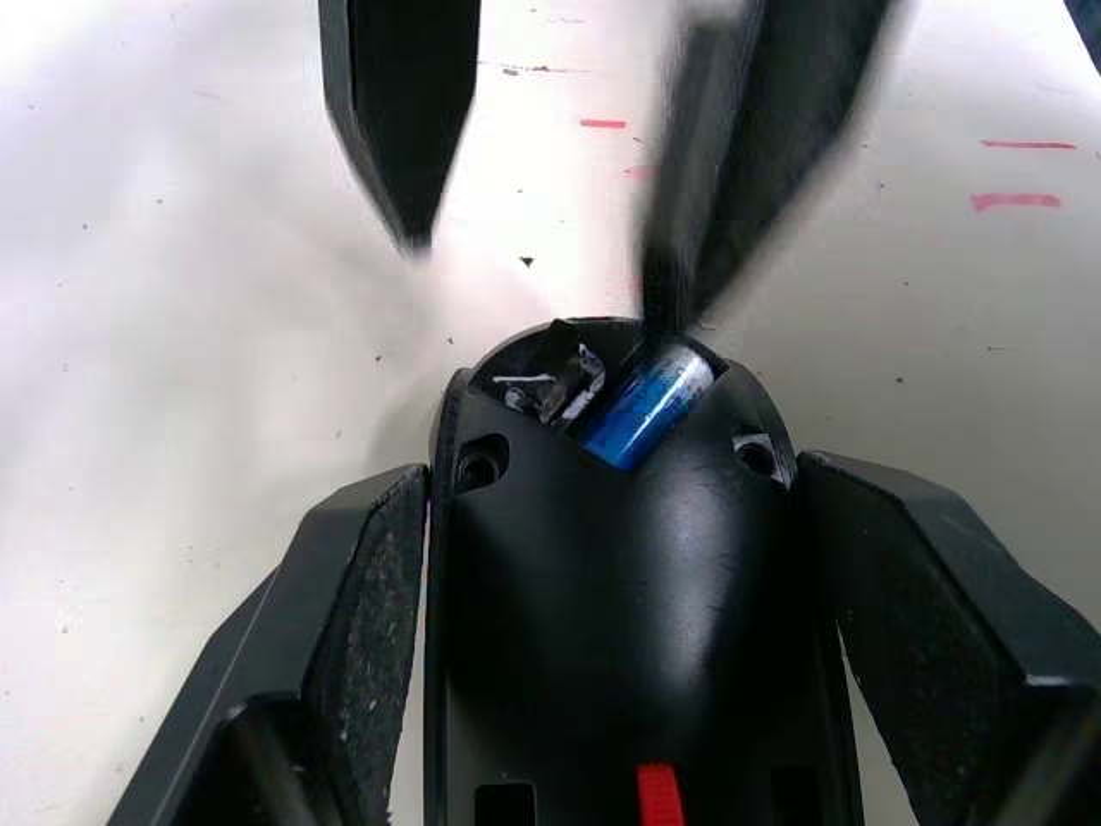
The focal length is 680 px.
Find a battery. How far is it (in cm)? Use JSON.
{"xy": [647, 405], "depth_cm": 9.8}
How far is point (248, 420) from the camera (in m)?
0.132
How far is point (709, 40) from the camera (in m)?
0.073
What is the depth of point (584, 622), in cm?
8.3
